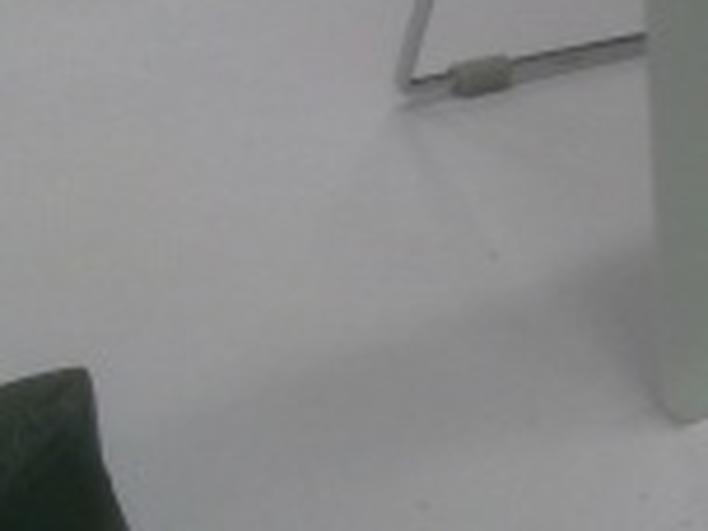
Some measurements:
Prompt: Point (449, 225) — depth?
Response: 26.6 cm

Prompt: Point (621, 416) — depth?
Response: 21.1 cm

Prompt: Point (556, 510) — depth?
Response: 19.1 cm

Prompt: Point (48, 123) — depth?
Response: 30.1 cm

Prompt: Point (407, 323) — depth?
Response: 23.6 cm

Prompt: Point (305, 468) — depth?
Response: 19.9 cm

